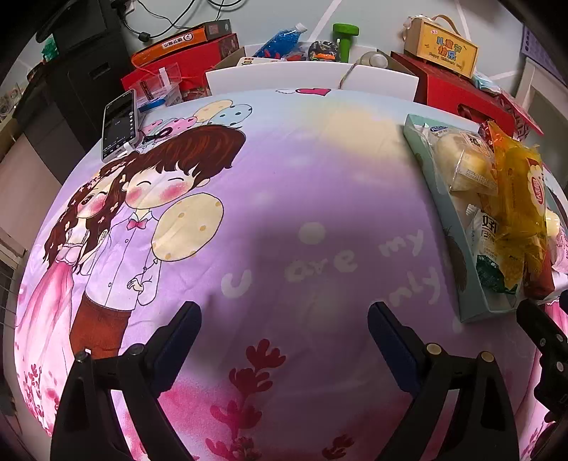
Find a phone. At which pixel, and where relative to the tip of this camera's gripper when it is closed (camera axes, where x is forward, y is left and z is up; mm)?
[118,124], offset (123, 284, 242)

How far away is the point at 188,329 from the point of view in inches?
3.70

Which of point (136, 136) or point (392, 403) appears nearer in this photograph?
point (392, 403)

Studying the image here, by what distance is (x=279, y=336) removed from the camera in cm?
12.4

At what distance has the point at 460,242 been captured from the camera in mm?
118

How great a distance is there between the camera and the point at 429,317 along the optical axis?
11.7 centimetres

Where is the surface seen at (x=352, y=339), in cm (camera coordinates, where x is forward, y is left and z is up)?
(11.8, -4.2, -5.7)

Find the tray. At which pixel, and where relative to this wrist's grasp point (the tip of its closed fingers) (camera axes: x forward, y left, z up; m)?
(447, 227), offset (0.009, -0.133, 0.049)

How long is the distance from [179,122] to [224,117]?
0.259 ft

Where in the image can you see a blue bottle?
[280,42]

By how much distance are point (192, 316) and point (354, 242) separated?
0.115 meters

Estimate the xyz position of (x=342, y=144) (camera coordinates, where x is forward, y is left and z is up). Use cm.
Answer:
(20.4, -6.2, 10.3)

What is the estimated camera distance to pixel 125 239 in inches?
6.53

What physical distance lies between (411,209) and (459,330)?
106 mm

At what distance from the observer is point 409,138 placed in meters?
0.202

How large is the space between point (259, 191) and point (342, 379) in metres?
0.153

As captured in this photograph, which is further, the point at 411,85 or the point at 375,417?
the point at 411,85

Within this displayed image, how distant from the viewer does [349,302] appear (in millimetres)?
130

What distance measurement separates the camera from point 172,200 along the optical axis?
0.594 feet

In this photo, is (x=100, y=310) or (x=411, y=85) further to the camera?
(x=411, y=85)
